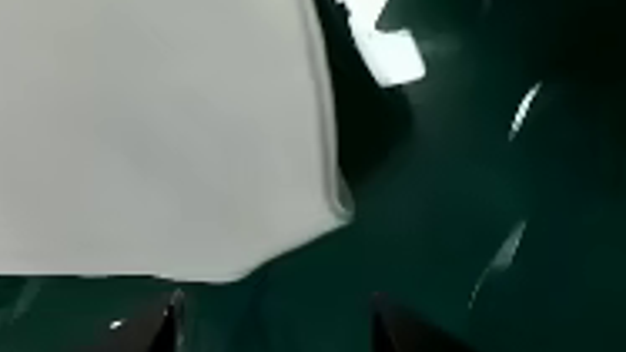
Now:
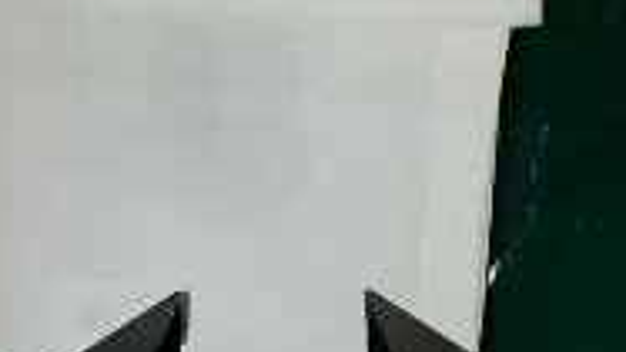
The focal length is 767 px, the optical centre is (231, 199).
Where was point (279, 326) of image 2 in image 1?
[96, 115]
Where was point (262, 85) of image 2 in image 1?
out of view
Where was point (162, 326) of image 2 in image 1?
on the gripper
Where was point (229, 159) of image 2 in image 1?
out of view
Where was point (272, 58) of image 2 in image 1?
out of view
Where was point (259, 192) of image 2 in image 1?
out of view
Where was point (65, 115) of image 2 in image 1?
out of view
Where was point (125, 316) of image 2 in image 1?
out of view
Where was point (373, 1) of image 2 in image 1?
out of view
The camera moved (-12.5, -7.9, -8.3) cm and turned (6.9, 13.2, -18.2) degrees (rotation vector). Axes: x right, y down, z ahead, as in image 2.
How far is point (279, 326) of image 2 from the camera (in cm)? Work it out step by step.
Same point in image 1: (96, 115)
Lens distortion: small
With the camera's turn undone = (96, 115) rotated by (-6.9, -13.2, 18.2) degrees = (-71, 135)
Parallax in x = -71 − 279 = -350 px
Pixels from centre = -71 − 231 = -302 px
Depth = (focal length × move right − pixels from centre × move ahead) / parallax = (767 × (-12.5) − (-302) × (-8.3)) / (-350) = (-9587.5 − 2506.6) / (-350) = -12094.1 / (-350) = 34.6 cm
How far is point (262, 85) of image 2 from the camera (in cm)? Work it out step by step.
Same point in image 1: out of view, so can't triangulate
Depth by eye ≈ 30.6 cm
